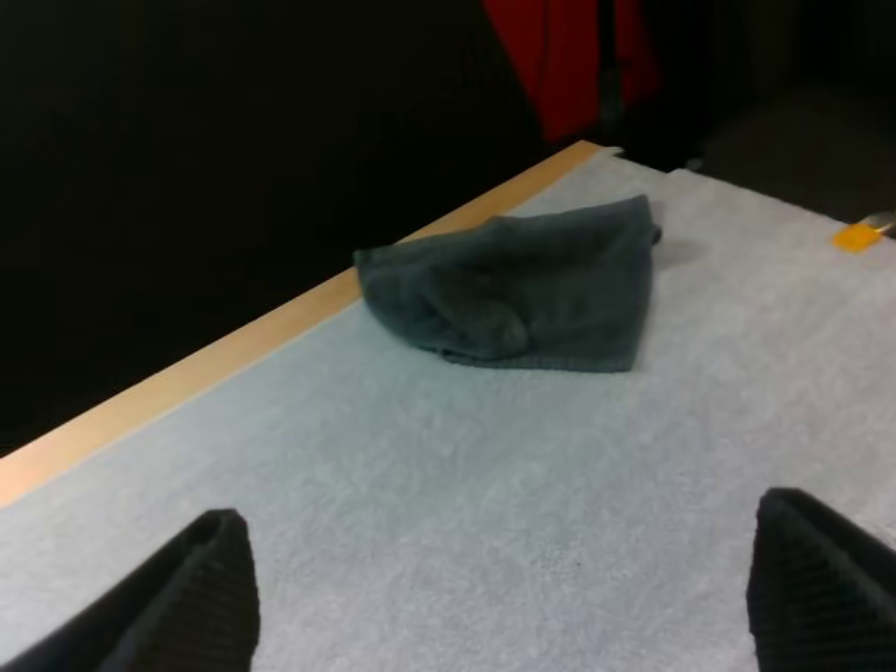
> Tell me if the dark grey-green cloth would slide into a 17 cm opening without touching the sides.
[A] No
[B] Yes
A
